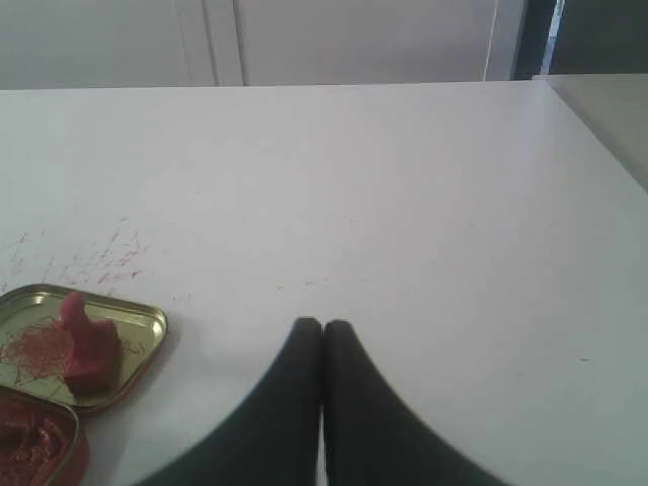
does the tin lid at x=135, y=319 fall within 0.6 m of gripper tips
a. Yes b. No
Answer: a
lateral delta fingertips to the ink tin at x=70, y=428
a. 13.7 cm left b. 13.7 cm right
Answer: a
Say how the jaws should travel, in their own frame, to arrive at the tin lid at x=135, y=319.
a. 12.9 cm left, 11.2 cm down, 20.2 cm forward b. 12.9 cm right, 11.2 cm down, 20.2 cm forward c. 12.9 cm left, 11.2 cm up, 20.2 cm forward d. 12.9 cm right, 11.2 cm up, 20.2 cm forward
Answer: a
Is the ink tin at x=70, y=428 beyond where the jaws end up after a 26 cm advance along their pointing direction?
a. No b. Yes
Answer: a
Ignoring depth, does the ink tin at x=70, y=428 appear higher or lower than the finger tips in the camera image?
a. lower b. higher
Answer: a
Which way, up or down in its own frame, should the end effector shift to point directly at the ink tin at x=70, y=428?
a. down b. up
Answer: a
